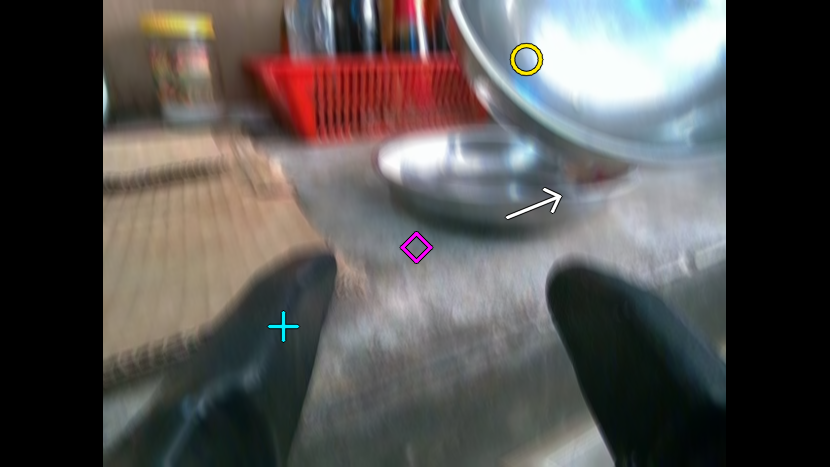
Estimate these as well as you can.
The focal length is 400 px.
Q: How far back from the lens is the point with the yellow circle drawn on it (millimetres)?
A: Close to 177mm.
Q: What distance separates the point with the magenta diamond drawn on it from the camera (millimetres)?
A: 203mm from the camera.
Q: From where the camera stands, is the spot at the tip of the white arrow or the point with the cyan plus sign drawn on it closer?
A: the point with the cyan plus sign drawn on it
